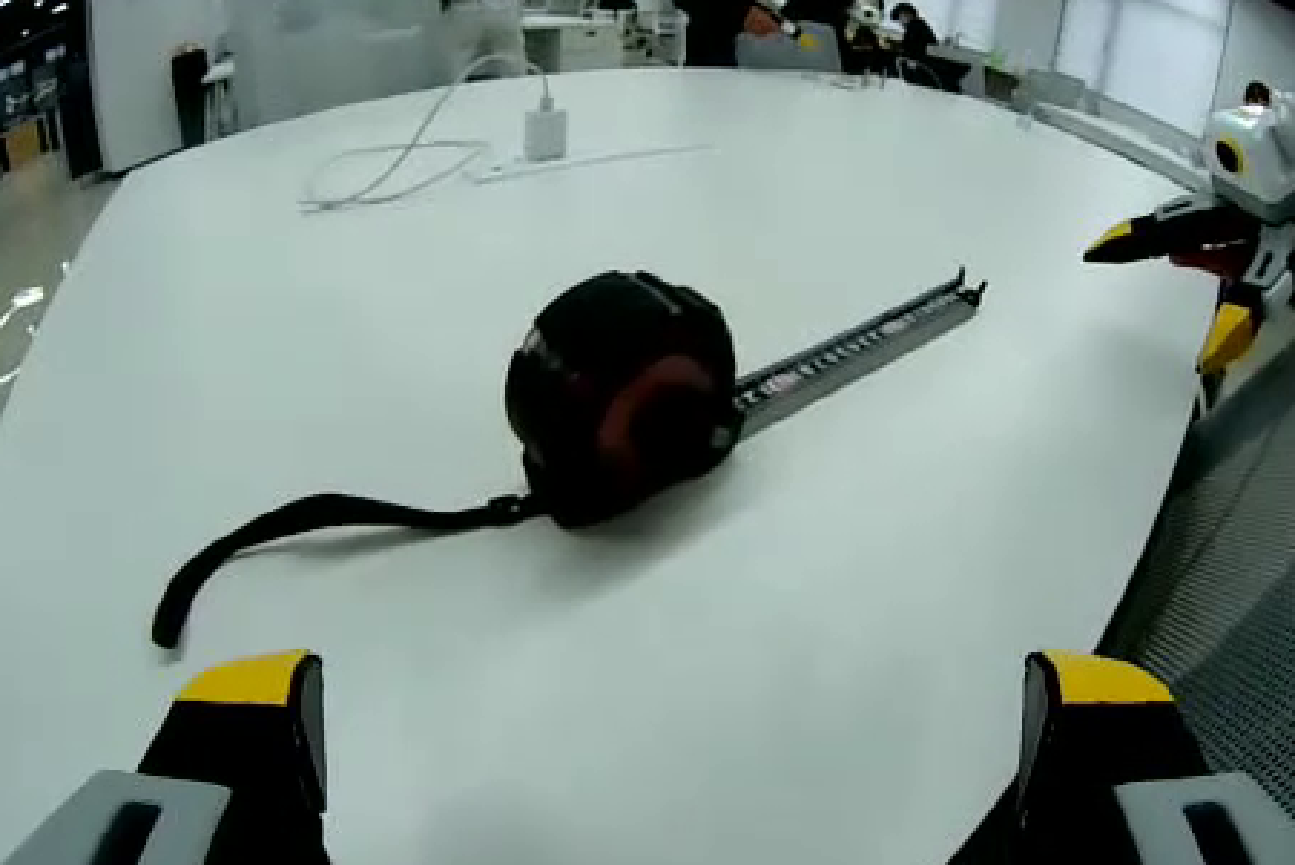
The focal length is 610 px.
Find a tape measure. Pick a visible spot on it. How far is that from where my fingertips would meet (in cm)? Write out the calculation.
Where the fingertips would meet: at (711, 665), depth ≈ 11.6 cm
Tape measure: at (630, 403), depth ≈ 19.8 cm
Forward = object depth - fingertip depth = 19.8 - 11.6 = 8.2 cm
Right of the fingertips ≈ -2.5 cm
Down from the fingertips ≈ -5.1 cm
Distance = √(forward² + right² + down²) = √(8.2² + (-2.5)² + (-5.1)²) = 10.0 cm
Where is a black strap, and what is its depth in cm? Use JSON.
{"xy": [323, 510], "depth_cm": 19.2}
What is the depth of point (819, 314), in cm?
38.0
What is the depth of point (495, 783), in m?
0.142
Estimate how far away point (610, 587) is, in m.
0.206
